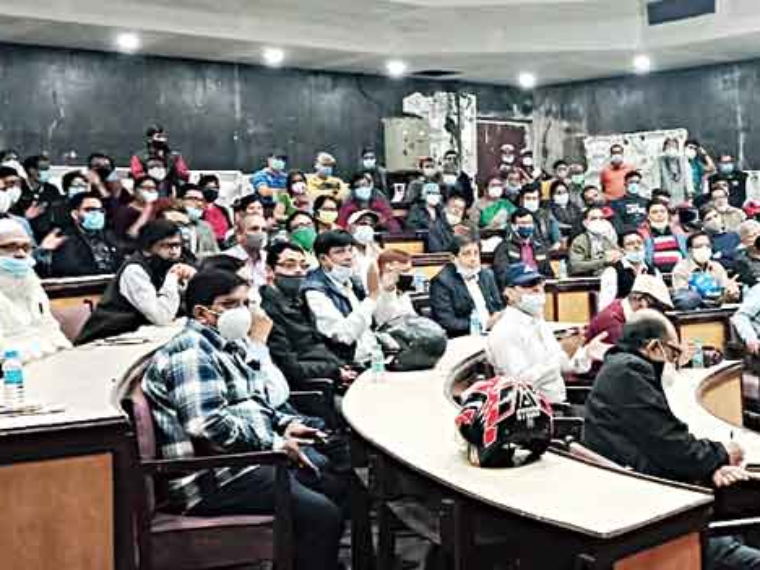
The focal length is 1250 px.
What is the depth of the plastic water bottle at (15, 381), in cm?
414.8
